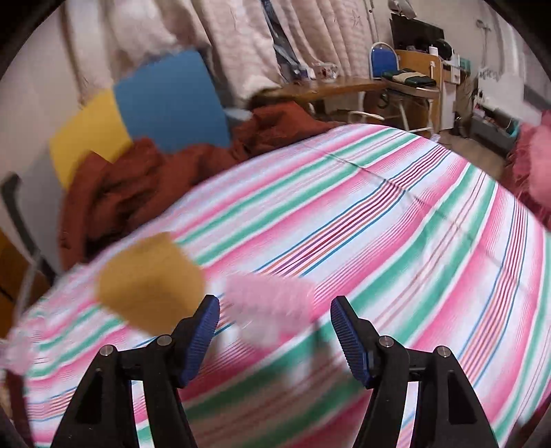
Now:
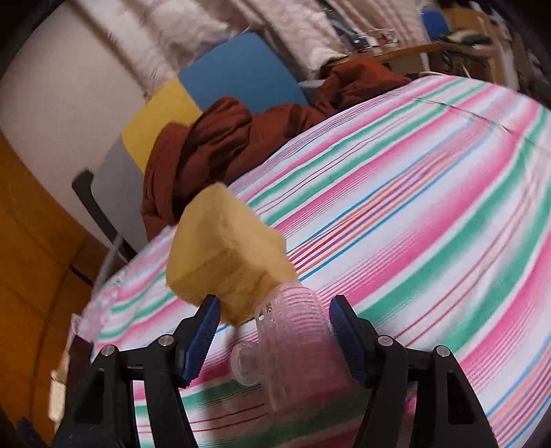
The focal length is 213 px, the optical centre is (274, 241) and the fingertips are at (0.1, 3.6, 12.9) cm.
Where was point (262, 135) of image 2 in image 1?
[167, 185]
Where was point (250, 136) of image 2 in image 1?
[157, 184]
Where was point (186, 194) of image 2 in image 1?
[95, 237]
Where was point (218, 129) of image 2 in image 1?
[128, 175]
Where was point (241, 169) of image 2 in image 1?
[145, 218]
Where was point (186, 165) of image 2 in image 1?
[96, 211]
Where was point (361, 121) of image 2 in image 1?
[263, 179]
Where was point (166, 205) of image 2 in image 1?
[79, 244]
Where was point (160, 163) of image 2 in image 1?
[73, 202]
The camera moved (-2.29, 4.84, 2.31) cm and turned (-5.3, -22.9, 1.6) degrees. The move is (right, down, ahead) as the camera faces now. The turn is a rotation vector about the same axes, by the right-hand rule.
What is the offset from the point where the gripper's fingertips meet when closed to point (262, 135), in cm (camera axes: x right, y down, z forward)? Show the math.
Same point in image 1: (167, 185)
Lens distortion: too large to triangulate
Depth by eye ~ 29.6 cm
Right of the camera ~ -1.9 cm
Down from the camera ~ -16.2 cm
Offset = (right, down, depth) - fingertips = (-1.9, -16.2, 29.6) - (0.1, 3.6, 12.9) = (-2.0, -19.8, 16.7) cm
Between the fingers? no
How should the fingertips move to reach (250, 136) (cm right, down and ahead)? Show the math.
Same point in image 1: (157, 184)
Lens distortion: too large to triangulate
Depth by eye ~ 29.6 cm
Right of the camera ~ -3.7 cm
Down from the camera ~ -16.2 cm
Offset = (right, down, depth) - fingertips = (-3.7, -16.2, 29.6) - (0.1, 3.6, 12.9) = (-3.8, -19.8, 16.7) cm
Between the fingers? no
